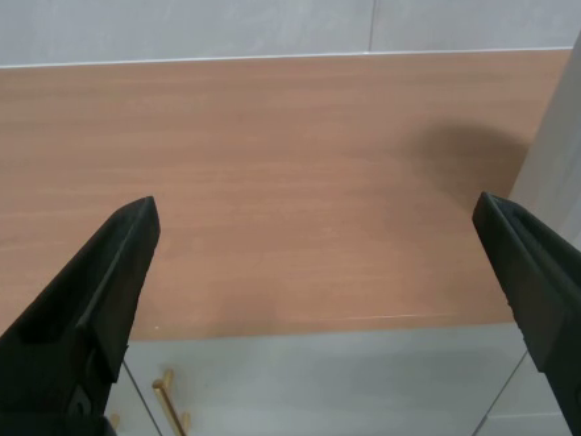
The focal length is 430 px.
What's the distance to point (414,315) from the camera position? Around 35 cm.
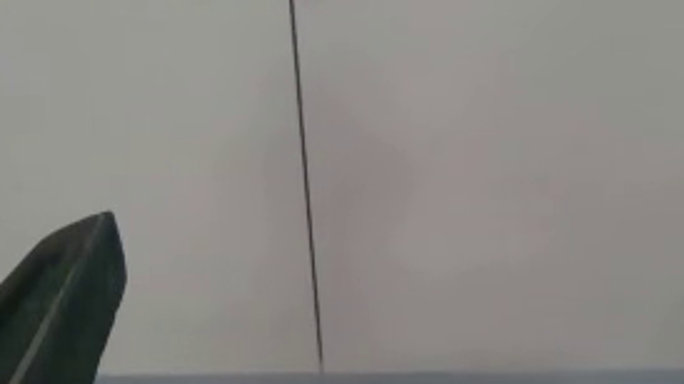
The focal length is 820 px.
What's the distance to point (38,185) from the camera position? Around 71 cm.
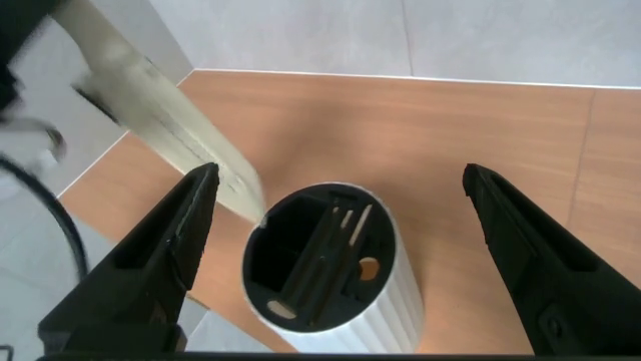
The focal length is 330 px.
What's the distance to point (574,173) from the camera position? Around 48 cm.
